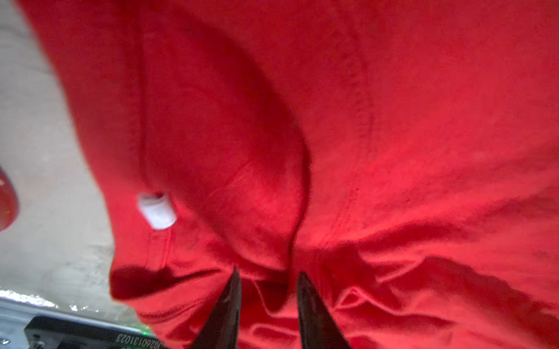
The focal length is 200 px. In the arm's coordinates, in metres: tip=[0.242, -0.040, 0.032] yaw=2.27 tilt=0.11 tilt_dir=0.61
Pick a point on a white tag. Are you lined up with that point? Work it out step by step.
White tag: pixel (157, 210)
Spot straight below the gripper: (269, 243)
Gap right in the picture ≈ -0.055 m
Gap up in the picture ≈ 0.024 m
Picture right, in the arm's axes = (cos(yaw), sin(yaw)) = (cos(2.27), sin(2.27)) = (-0.644, 0.765)
Picture up, in the arm's axes = (-sin(yaw), cos(yaw)) = (-0.765, -0.644)
Move = gap right × picture right + gap up × picture up = -0.055 × (-0.644, 0.765) + 0.024 × (-0.765, -0.644) = (0.017, -0.058) m
New position = tip + move = (0.242, -0.040) + (0.017, -0.058) = (0.259, -0.098) m
Distance to move = √(0.017² + (-0.058)²) = 0.060 m
Lined up (within 0.02 m)? 0.060 ≥ 0.02, so no
